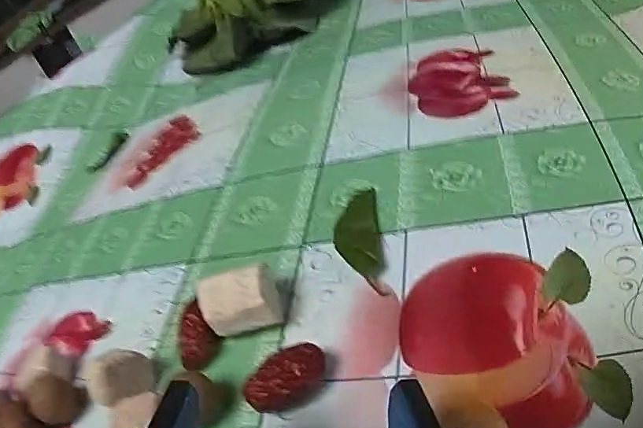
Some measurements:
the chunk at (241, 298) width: 0.030 meters
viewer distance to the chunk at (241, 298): 0.176 meters
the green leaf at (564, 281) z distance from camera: 0.151 meters
